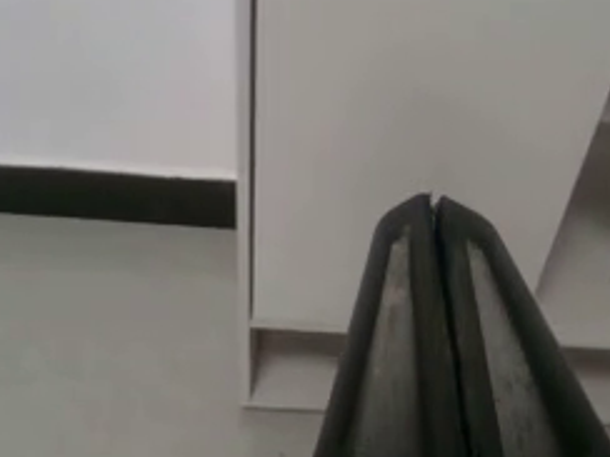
[request] Tell me the distance between point 73,126 and point 158,131.
Options: 204 millimetres | 105 millimetres
[reply] 105 millimetres
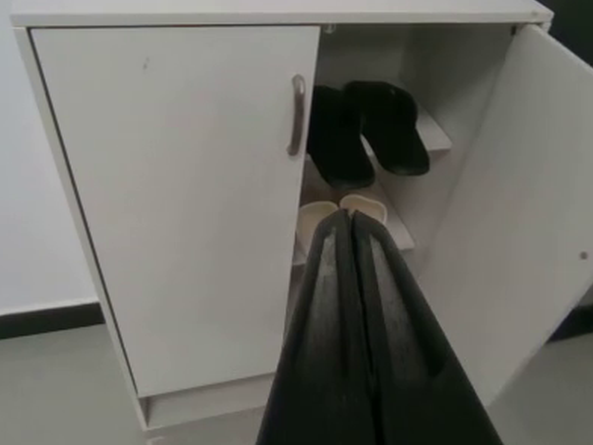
[request] Tell me the distance between point 539,9 and point 214,109.
Options: 398 millimetres | 590 millimetres | 876 millimetres
[reply] 398 millimetres
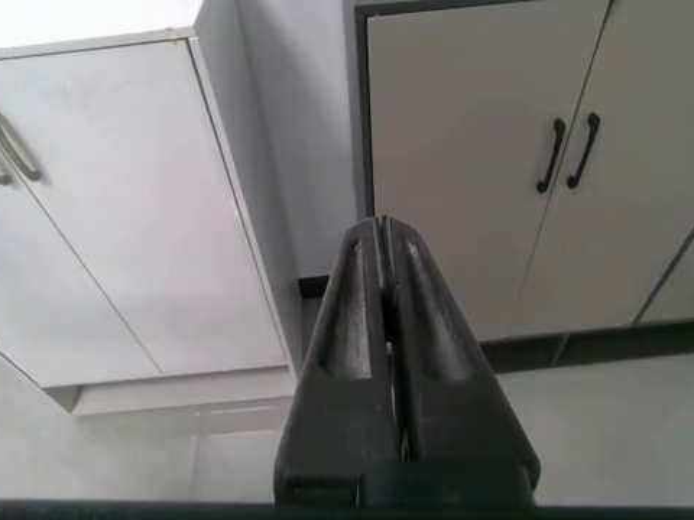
[request] Tell me the distance between point 600,327 and point 46,214.
Options: 2141 millimetres | 1083 millimetres
[reply] 1083 millimetres
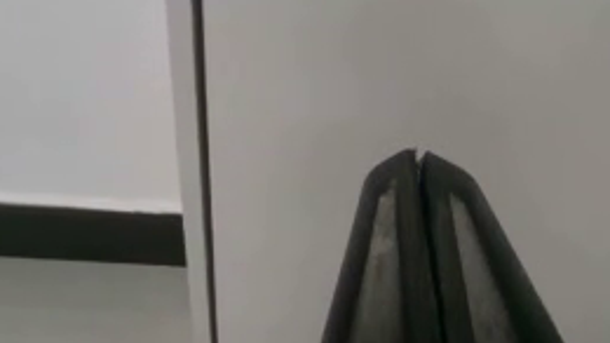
[request] Tell me the distance between point 212,64 and point 36,304.
Options: 603 millimetres | 1068 millimetres
[reply] 603 millimetres
